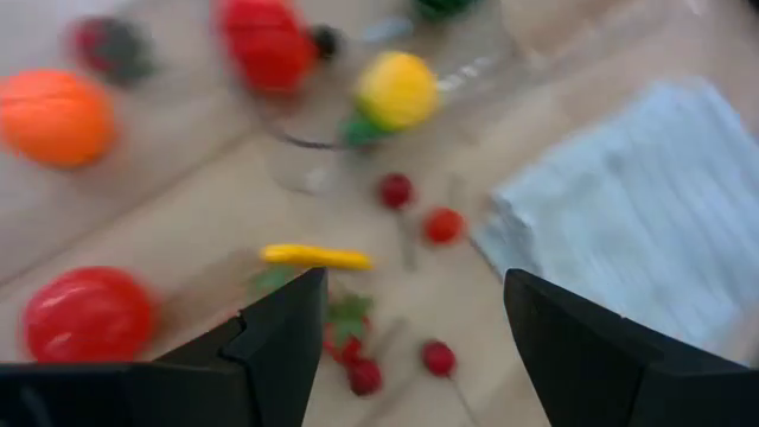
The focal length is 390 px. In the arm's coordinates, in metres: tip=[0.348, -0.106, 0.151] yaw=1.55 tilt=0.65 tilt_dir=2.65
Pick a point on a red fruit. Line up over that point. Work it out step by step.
Red fruit: at (89, 314)
Spot straight below the gripper: (326, 295)
Offset right in the picture: about -0.118 m
Offset up in the picture: about -0.010 m
Picture right, in the arm's axes = (cos(yaw), sin(yaw)) = (cos(1.55), sin(1.55)) = (0.021, 1.000)
Picture up, in the arm's axes = (-sin(yaw), cos(yaw)) = (-1.000, 0.021)
Move = offset right * picture right + offset up * picture up = -0.118 * (0.021, 1.000) + (-0.010) * (-1.000, 0.021) = (0.008, -0.118) m
New position = tip + move = (0.348, -0.106) + (0.008, -0.118) = (0.356, -0.224) m
Length of the move = sqrt(0.008^2 + (-0.118)^2) = 0.118 m
Lined up before the move (within 0.02 m)? 0.118 >= 0.02, so no
